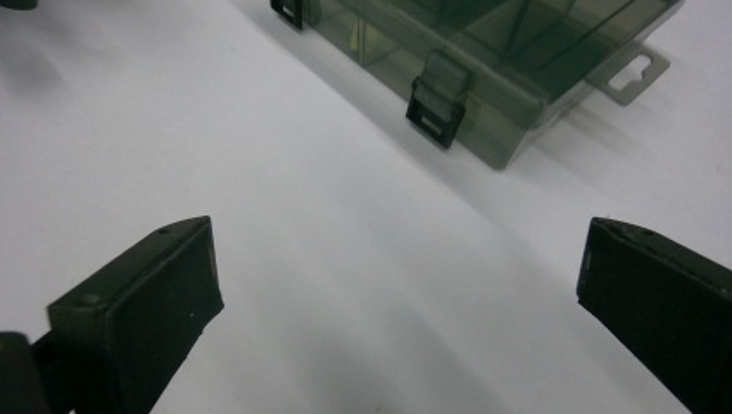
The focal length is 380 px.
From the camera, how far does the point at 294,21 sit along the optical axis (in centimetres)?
21.6

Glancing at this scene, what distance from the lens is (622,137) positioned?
0.624ft

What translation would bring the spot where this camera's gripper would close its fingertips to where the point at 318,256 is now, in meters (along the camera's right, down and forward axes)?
(-0.028, 0.014, 0.040)

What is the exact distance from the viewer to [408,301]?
14.4 cm

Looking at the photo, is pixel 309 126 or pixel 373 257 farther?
pixel 309 126

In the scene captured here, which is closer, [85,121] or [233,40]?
[85,121]

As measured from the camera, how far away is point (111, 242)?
152 millimetres

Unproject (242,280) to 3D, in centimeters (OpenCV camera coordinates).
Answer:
(-4.8, 2.9, 14.6)

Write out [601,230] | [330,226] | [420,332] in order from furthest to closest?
1. [330,226]
2. [420,332]
3. [601,230]

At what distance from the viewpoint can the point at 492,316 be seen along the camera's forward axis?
0.466 ft

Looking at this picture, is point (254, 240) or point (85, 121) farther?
point (85, 121)

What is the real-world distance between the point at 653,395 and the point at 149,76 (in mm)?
266

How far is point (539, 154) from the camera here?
0.182 metres

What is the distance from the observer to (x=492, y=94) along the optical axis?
14.6cm

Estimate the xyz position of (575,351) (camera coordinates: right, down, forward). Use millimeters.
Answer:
(77, 53, 136)

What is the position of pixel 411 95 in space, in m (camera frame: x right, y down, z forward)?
(0.021, -0.051, 0.172)

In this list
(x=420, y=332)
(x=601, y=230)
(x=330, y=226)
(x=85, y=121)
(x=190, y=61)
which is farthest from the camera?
(x=190, y=61)

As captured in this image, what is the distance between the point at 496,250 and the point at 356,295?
0.061 meters

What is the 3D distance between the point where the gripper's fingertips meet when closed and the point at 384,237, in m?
0.046

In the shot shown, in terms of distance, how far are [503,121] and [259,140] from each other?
0.364 ft

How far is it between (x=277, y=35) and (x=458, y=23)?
0.355 feet

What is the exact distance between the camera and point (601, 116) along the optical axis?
19.7 cm

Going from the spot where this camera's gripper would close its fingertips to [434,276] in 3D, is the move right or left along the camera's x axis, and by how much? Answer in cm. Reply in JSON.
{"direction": "right", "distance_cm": 1.9}

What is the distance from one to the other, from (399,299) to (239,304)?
61 millimetres

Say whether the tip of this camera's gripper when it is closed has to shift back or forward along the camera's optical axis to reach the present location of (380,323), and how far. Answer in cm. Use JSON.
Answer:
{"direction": "forward", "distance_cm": 2.7}

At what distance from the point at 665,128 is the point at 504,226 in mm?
113

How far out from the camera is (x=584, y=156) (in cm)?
18.3
